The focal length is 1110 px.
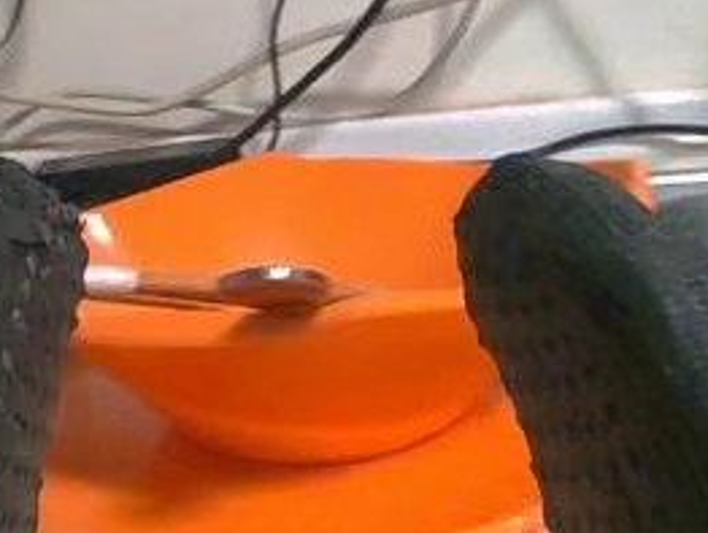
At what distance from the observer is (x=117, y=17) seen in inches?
26.41

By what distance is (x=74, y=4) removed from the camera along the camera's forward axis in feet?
2.20

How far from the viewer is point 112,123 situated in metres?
0.68

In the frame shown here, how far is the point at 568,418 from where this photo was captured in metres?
0.09

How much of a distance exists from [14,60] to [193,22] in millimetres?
125

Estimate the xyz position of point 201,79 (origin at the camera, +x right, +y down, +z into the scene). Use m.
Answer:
(-0.096, -0.118, 0.675)

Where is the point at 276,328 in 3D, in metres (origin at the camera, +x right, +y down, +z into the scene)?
(-0.018, 0.014, 0.253)

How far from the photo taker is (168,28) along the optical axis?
0.67 m

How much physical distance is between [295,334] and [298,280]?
0.02 meters

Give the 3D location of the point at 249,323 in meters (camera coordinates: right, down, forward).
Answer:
(-0.024, 0.013, 0.256)

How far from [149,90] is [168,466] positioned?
16.21 inches

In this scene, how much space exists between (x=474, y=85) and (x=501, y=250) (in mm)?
597

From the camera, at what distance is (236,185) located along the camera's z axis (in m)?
0.42

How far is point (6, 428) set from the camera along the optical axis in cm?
7.2

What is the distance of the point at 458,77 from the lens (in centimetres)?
68.1

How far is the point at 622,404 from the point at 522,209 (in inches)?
0.89

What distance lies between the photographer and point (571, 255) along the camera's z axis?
0.09 m

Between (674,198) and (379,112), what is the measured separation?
19.1cm
